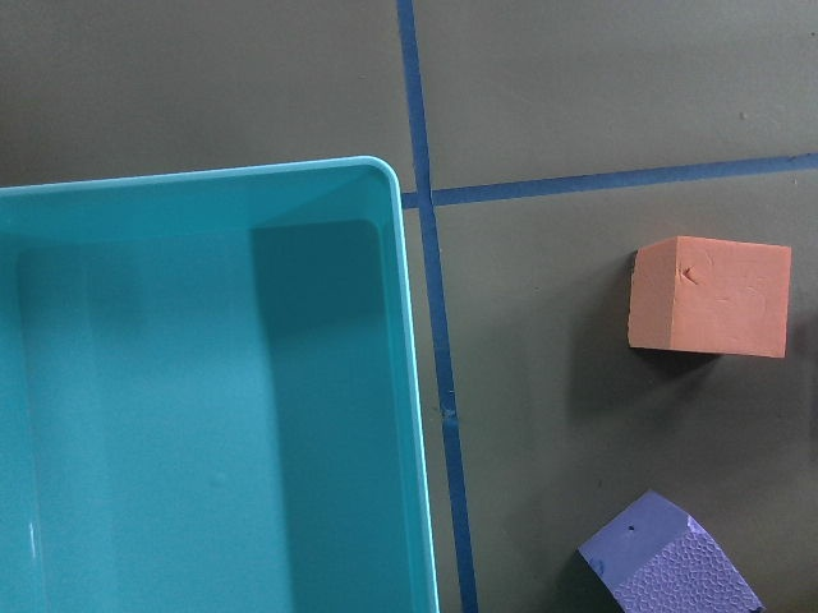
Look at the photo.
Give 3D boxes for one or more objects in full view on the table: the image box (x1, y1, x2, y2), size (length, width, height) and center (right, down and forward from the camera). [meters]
orange block: [629, 236, 791, 358]; [0.067, 0.062, 0.060]; [0.171, -0.004, 0.350] m

